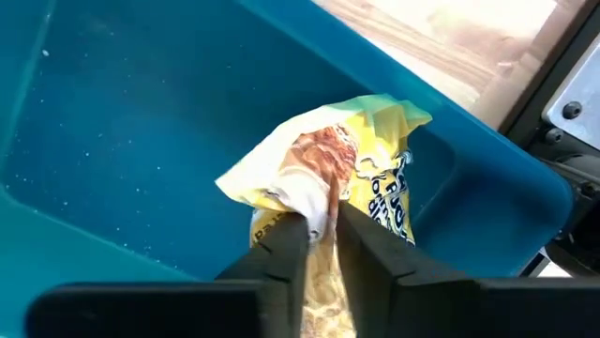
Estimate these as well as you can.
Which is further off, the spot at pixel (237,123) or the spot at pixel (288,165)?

The spot at pixel (237,123) is the more distant one.

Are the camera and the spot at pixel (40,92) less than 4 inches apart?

no

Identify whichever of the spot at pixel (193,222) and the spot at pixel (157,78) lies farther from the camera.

The spot at pixel (193,222) is the farther one.

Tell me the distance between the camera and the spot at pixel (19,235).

Its depth is about 7.0 inches.

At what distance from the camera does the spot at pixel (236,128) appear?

Around 6.7 inches.

